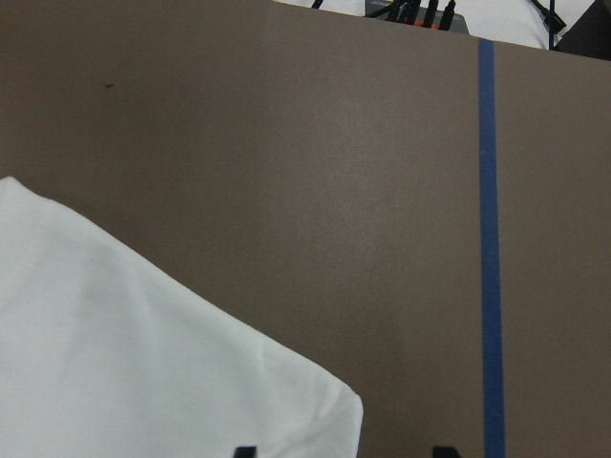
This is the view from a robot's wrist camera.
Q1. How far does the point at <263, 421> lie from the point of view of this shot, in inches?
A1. 7.6 in

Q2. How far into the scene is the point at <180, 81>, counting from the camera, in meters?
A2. 0.251 m

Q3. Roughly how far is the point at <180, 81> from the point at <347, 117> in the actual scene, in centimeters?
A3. 9.7 cm

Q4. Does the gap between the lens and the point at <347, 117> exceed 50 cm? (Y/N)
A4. N

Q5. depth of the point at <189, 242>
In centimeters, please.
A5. 21.9 cm

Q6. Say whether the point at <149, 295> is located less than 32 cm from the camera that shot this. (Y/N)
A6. Y

